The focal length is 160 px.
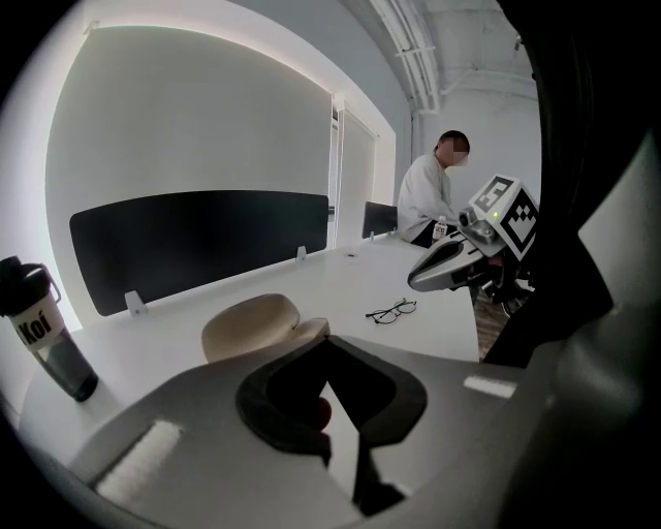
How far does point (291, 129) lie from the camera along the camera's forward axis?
0.640 metres

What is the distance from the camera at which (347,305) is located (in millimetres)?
353

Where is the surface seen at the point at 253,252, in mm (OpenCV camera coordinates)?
(-237, -31, 455)

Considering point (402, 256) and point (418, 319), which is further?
point (402, 256)

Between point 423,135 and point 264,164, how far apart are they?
3.676 meters

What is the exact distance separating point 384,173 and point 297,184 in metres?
1.278

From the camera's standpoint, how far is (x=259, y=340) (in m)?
0.215

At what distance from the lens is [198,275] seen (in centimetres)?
33.9

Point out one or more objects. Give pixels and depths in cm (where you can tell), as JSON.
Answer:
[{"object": "case", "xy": [263, 322], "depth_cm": 23.6}, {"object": "glasses", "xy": [390, 313]}]

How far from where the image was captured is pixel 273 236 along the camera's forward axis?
1.624ft

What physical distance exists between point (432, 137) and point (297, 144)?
3.454 meters

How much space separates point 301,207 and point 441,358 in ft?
1.913

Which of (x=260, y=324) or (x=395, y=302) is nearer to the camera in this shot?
(x=260, y=324)

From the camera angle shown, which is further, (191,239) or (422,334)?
(191,239)

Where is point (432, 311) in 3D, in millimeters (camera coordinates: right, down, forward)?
(247, 118, 329)

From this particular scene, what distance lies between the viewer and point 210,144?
0.393 m

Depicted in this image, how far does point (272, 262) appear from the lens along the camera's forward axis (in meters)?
0.521

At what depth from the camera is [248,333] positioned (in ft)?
0.695
